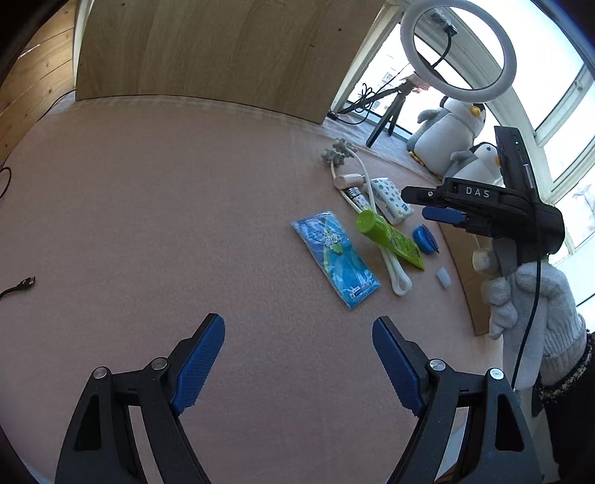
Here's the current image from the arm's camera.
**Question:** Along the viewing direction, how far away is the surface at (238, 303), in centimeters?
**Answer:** 18.7 cm.

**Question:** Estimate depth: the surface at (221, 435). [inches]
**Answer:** 5.0 in.

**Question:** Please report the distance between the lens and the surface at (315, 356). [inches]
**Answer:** 7.4 in.

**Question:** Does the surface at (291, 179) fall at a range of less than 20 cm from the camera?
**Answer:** No.

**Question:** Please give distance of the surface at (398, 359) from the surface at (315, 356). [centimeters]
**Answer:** 12.1 cm.

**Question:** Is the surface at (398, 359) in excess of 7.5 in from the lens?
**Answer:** No.

